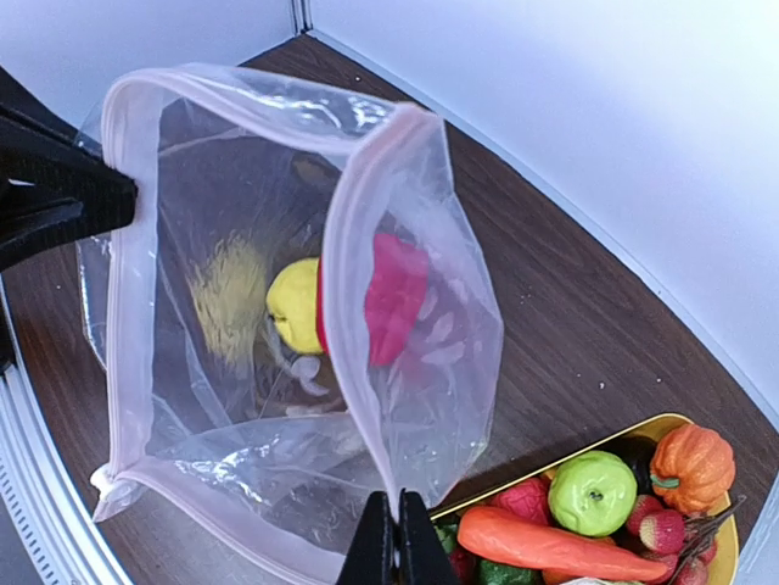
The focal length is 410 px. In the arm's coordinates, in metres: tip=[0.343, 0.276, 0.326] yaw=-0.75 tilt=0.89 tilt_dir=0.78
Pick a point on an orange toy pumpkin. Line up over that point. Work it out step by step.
Orange toy pumpkin: pixel (694, 468)
Going straight down, the gripper lands at: (386, 494)
Offset right in the image ≈ 0.240 m
Offset up in the image ≈ -0.008 m (as if seen from straight overhead; perspective puts the point's pixel above the landing spot)
Image right, in the arm's axes = (cos(yaw), sin(yaw)) = (cos(-0.75), sin(-0.75)) = (0.732, -0.682)
Image up, in the arm's axes = (-sin(yaw), cos(yaw)) = (0.682, 0.732)
Move = offset right * image right + offset up * image up = 0.240 * (0.732, -0.682) + (-0.008) * (0.682, 0.732) = (0.170, -0.170) m
Goal = tip + move = (0.343, 0.276) + (0.170, -0.170) = (0.513, 0.106) m
Distance to move = sqrt(0.170^2 + (-0.170)^2) = 0.240 m
Already lined up (within 0.02 m)? 0.240 >= 0.02, so no
